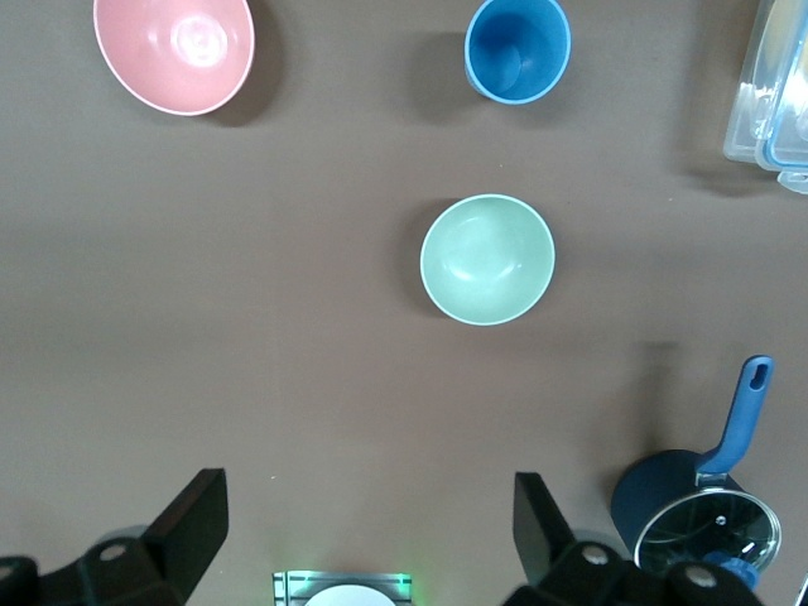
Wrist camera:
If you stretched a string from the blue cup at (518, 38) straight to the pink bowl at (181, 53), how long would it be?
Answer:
Estimated: 319 millimetres.
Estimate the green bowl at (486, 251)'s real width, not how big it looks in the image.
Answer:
That'd be about 136 millimetres.
